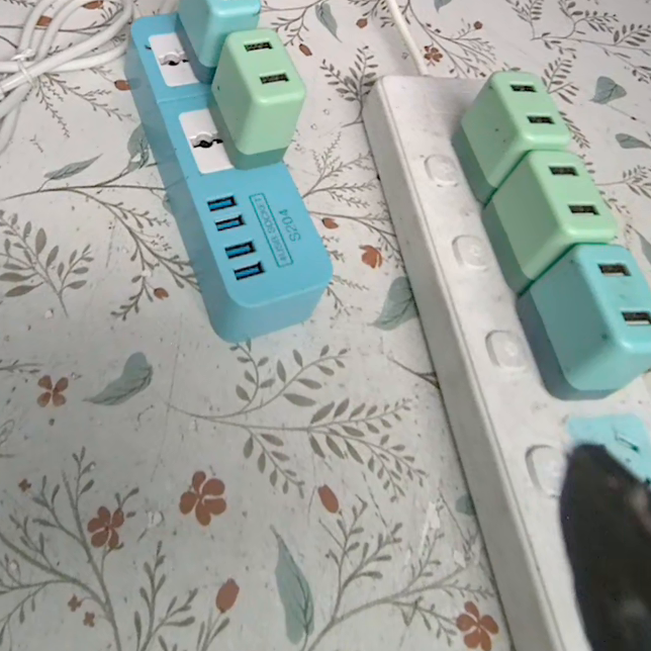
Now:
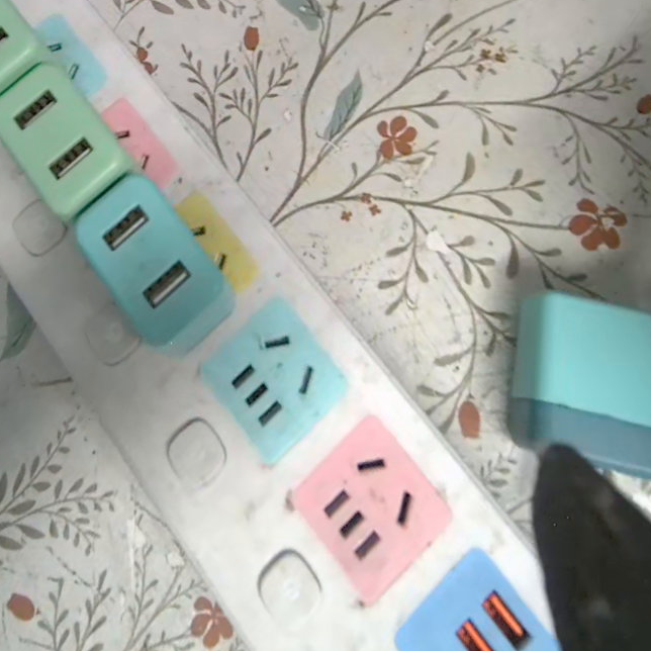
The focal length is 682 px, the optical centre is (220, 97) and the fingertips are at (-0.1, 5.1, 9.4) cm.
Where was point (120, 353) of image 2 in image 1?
[514, 365]
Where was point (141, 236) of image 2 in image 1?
[623, 280]
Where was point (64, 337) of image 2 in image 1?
[472, 330]
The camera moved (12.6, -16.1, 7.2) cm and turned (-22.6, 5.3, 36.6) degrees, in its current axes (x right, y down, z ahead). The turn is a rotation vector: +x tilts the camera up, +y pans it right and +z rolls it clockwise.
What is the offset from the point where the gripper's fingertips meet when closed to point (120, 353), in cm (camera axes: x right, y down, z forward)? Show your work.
In image 1: (514, 365)
Lens distortion: small
Corrected for the turn = (514, 365) rotated by (22.6, -5.3, -36.6) degrees = (454, -96)
Disparity in y = -96 − 353 = -449 px
Pixels from centre = -96 − 97 = -193 px
Depth = (focal length × move down − pixels from centre × move ahead) / disparity = (682 × (-16.1) − (-193) × 7.2) / (-449) = (-10980.2 − (-1389.6)) / (-449) = -9590.6 / (-449) = 21.4 cm
Right of the camera ≈ -3.1 cm
Down from the camera ≈ 7.5 cm
From the fingertips = (right, down, depth) − fingertips = (-3.1, 7.5, 21.4) − (-0.1, 5.1, 9.4) = (-3.0, 2.4, 12.0) cm
Between the fingers? no
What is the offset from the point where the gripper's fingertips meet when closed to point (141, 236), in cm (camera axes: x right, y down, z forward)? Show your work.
In image 1: (623, 280)
Lens distortion: small
Corrected for the turn = (623, 280) rotated by (22.6, -5.3, -36.6) degrees = (506, -233)
Disparity in y = -233 − 236 = -469 px
Pixels from centre = -233 − 97 = -330 px
Depth = (focal length × move down − pixels from centre × move ahead) / disparity = (682 × (-16.1) − (-330) × 7.2) / (-469) = (-10980.2 − (-2376)) / (-469) = -8604.2 / (-469) = 18.3 cm
Right of the camera ≈ -2.2 cm
Down from the camera ≈ 3.5 cm
From the fingertips = (right, down, depth) − fingertips = (-2.2, 3.5, 18.3) − (-0.1, 5.1, 9.4) = (-2.1, -1.6, 8.9) cm
Between the fingers? no
